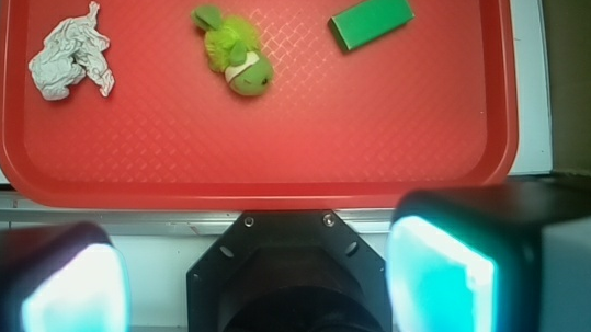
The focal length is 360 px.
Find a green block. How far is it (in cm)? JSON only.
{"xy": [371, 18], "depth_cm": 28.5}
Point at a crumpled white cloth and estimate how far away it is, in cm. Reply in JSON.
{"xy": [69, 55], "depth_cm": 27.9}
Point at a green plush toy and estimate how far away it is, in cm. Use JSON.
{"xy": [234, 52], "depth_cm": 26.0}
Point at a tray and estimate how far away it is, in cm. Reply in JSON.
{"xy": [257, 191], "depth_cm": 27.8}
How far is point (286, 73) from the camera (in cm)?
29.1
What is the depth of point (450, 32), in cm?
29.7
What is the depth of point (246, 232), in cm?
26.3
